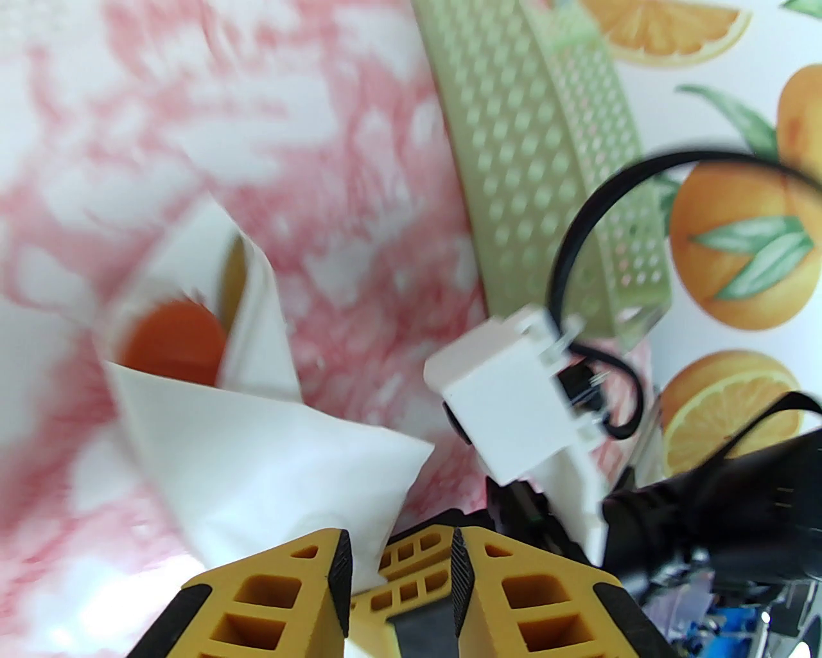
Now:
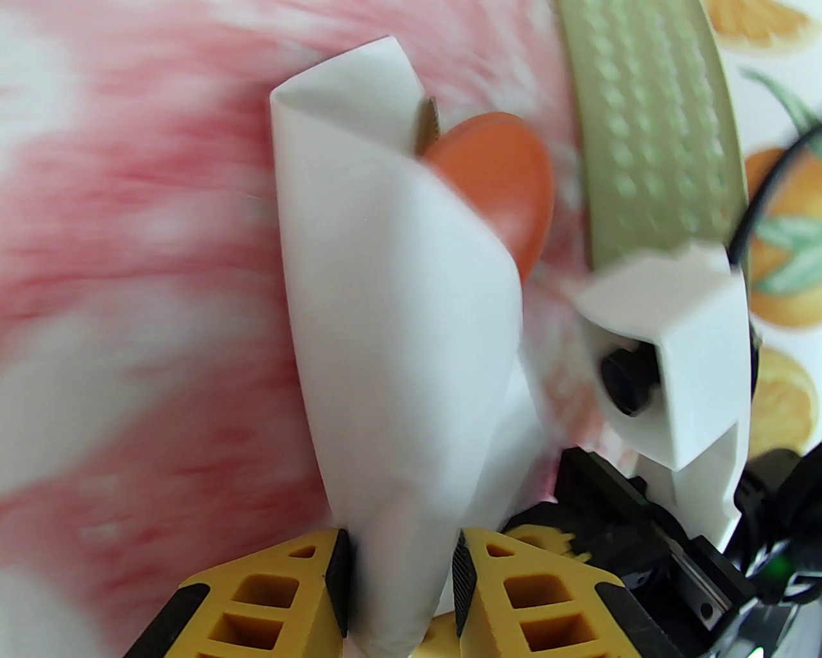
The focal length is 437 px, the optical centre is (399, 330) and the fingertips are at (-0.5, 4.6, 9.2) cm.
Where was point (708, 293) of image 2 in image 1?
[492, 354]
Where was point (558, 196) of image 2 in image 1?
[444, 282]
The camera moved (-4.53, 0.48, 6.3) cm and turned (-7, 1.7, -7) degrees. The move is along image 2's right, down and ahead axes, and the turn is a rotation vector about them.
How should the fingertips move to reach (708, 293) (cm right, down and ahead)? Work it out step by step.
In image 1: (492, 354)
Lens distortion: too large to triangulate
Depth ≈ 7.5 cm
Right of the camera ≈ 6.6 cm
Down from the camera ≈ -0.8 cm
From the fingertips = (right, down, depth) − fingertips = (6.6, -0.8, 7.5) − (-0.5, 4.6, 9.2) = (7.1, -5.4, -1.7) cm
Is that point where the fingertips would close? no
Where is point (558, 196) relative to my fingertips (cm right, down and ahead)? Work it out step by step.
In image 1: (444, 282)
Lens distortion: too large to triangulate
Depth ≈ 17.0 cm
Right of the camera ≈ 6.8 cm
Down from the camera ≈ -5.7 cm
From the fingertips = (right, down, depth) − fingertips = (6.8, -5.7, 17.0) − (-0.5, 4.6, 9.2) = (7.3, -10.3, 7.8) cm
Is that point where the fingertips would close? no
